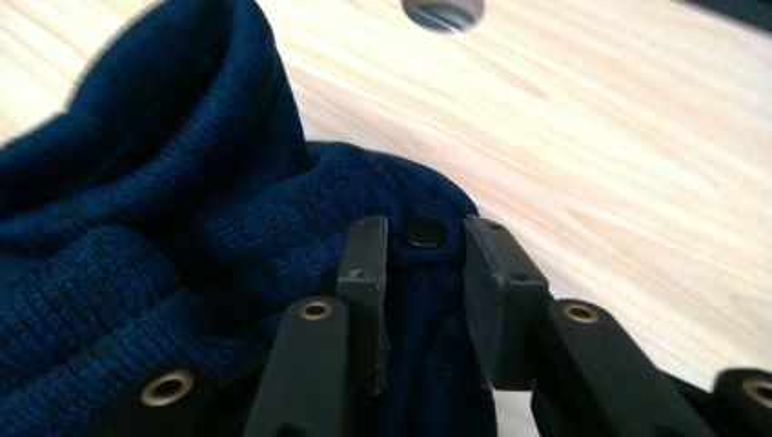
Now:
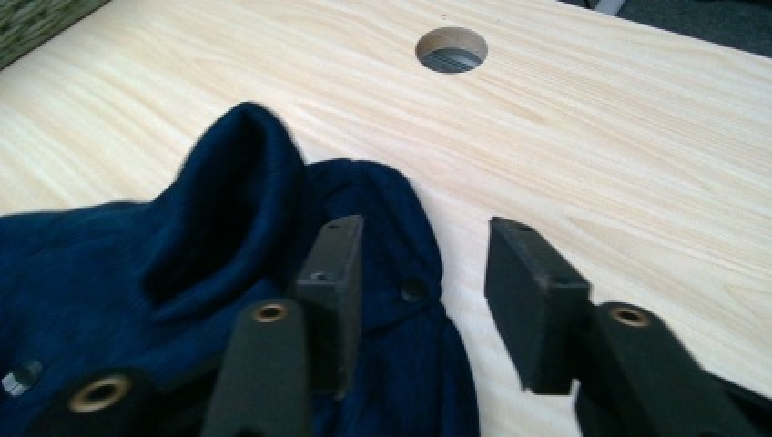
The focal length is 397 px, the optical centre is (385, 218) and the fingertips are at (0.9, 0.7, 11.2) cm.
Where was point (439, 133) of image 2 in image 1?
[427, 103]
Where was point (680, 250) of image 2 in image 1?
[687, 254]
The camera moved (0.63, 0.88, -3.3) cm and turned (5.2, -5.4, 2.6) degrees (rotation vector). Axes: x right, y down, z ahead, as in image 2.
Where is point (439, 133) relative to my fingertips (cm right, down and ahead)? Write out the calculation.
In image 1: (427, 103)
Lens distortion: small
Corrected for the turn = (427, 103) rotated by (-5.2, 5.4, -2.6) degrees = (460, 137)
Disparity in x = 460 - 439 = 21 px
Pixels from centre = 460 - 385 = 75 px
Depth = (focal length * move right - pixels from centre * move ahead) / disparity = (397 * 0.63 - 75 * (-3.3)) / 21 = (250.11 - (-247.5)) / 21 = 497.61 / 21 = 23.7 cm
Right of the camera = (x - centre x) * depth / focal length = (439 - 385) * 23.7 / 397 = 3.2 cm
Down from the camera = (y - centre y) * depth / focal length = (133 - 218) * 23.7 / 397 = -5.1 cm
From the fingertips = (right, down, depth) - fingertips = (3.2, -5.1, 23.7) - (0.9, 0.7, 11.2) = (2.3, -5.8, 12.5) cm
Between the fingers? no
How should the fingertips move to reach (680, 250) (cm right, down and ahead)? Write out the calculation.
In image 1: (687, 254)
Lens distortion: small
Corrected for the turn = (687, 254) rotated by (-5.2, 5.4, -2.6) degrees = (757, 279)
Disparity in x = 757 - 680 = 77 px
Pixels from centre = 757 - 385 = 372 px
Depth = (focal length * move right - pixels from centre * move ahead) / disparity = (397 * 0.63 - 372 * (-3.3)) / 77 = (250.11 - (-1227.6)) / 77 = 1477.71 / 77 = 19.2 cm
Right of the camera = (x - centre x) * depth / focal length = (680 - 385) * 19.2 / 397 = 14.3 cm
Down from the camera = (y - centre y) * depth / focal length = (250 - 218) * 19.2 / 397 = 1.5 cm
From the fingertips = (right, down, depth) - fingertips = (14.3, 1.5, 19.2) - (0.9, 0.7, 11.2) = (13.4, 0.8, 8.0) cm
Between the fingers? no
